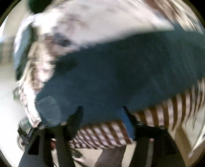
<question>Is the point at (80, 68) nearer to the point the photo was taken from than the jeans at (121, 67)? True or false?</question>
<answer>false</answer>
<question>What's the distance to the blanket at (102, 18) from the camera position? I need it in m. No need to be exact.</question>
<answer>0.15m</answer>
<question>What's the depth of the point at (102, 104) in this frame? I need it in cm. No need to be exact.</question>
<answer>20cm</answer>
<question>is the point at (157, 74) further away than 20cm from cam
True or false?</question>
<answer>false</answer>
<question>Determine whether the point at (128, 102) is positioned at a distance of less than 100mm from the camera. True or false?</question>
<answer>false</answer>
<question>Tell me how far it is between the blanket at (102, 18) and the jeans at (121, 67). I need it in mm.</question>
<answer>146mm</answer>
